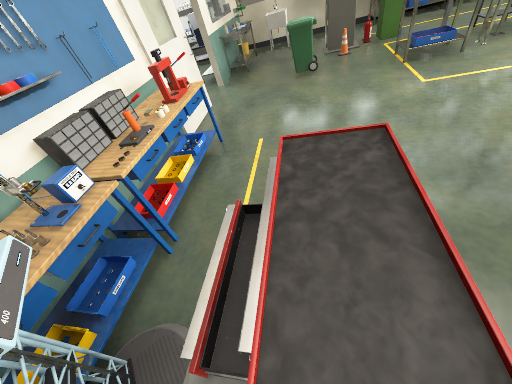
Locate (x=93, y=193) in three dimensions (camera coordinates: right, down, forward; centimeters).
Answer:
(-103.9, 1.0, 140.4)

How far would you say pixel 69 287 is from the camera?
175.1 centimetres

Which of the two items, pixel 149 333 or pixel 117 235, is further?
pixel 117 235

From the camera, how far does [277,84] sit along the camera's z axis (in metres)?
4.46

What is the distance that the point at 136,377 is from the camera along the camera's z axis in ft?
3.66

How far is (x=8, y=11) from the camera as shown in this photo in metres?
1.51

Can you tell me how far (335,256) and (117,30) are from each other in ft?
10.39

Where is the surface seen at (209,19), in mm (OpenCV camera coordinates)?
(-991, -3677, 4679)

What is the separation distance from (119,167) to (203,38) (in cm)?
432.6

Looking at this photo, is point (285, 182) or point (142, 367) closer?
point (285, 182)

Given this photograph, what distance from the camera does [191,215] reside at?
2309mm

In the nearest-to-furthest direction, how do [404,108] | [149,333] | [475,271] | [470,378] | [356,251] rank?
[470,378]
[356,251]
[149,333]
[475,271]
[404,108]

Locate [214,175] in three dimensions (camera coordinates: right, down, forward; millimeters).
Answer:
(-515, -205, 2724)

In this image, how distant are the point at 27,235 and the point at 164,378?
3.350 ft

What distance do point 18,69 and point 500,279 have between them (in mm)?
3417

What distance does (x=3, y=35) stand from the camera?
4.836 feet

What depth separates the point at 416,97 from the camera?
9.582 ft

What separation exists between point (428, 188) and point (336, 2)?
4724mm

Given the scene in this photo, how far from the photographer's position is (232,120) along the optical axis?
12.271 ft

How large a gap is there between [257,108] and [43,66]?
9.103 feet

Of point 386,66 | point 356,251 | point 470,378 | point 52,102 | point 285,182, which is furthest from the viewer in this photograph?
point 386,66

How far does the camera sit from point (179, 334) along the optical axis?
1.22 metres

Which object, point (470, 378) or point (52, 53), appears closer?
point (470, 378)
